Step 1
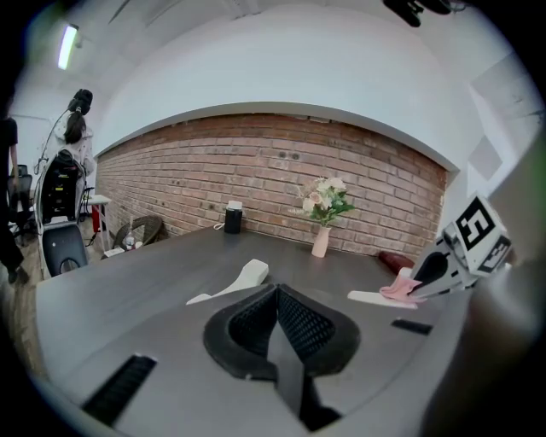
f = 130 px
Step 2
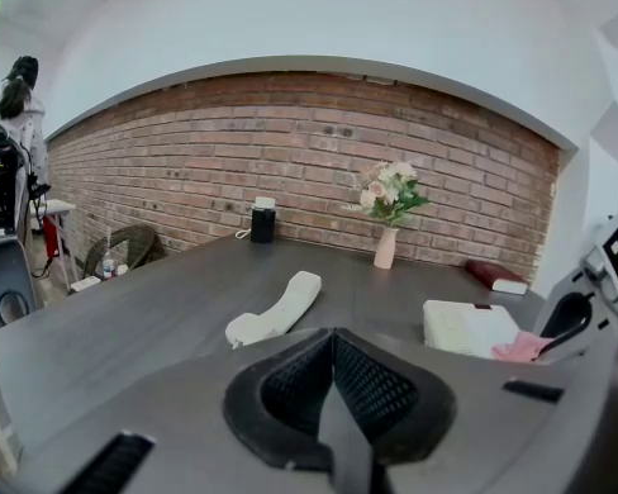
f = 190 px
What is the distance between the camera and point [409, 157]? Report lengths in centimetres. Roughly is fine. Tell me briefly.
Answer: It's roughly 60 centimetres from the lens.
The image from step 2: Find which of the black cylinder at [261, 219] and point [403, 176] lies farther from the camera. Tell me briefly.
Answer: The black cylinder at [261, 219] is more distant.
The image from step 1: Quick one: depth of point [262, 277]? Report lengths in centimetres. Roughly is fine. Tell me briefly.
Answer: 28 centimetres.
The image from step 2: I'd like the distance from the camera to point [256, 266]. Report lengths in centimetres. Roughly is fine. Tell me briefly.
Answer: Roughly 48 centimetres.
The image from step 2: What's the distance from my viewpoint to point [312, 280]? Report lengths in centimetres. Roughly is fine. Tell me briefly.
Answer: It's about 34 centimetres away.
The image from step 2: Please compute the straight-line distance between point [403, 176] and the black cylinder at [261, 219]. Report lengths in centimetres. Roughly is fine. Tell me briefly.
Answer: Just about 46 centimetres.
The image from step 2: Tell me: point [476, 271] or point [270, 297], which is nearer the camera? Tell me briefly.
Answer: Point [270, 297], I think.
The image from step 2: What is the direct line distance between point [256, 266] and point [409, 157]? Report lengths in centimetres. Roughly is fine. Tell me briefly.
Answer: Around 64 centimetres, point to point.
